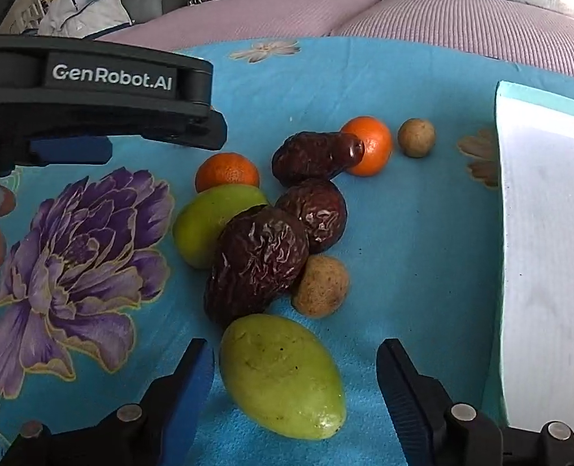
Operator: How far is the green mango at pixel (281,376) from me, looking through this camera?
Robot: approx. 10.3 cm
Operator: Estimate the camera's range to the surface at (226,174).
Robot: approx. 18.6 cm
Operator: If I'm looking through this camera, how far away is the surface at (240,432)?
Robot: approx. 11.6 cm
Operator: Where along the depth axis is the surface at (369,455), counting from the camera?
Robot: approx. 10.3 cm
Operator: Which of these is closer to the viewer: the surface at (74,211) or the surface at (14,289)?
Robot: the surface at (14,289)
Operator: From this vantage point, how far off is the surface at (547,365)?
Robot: approx. 10.5 cm
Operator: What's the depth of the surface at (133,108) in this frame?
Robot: approx. 8.7 cm
